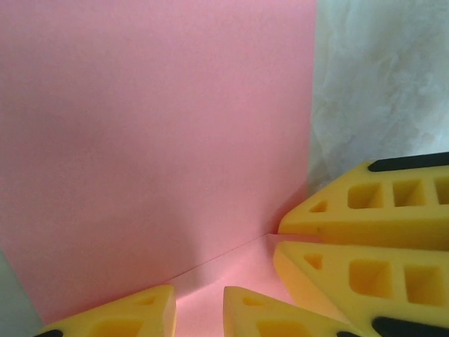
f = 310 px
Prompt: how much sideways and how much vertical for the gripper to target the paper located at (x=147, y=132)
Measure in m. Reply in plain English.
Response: In the plane at right angles to the fingers, the tool must move to align with the paper located at (x=147, y=132) by 0.012 m to the left and 0.053 m up.

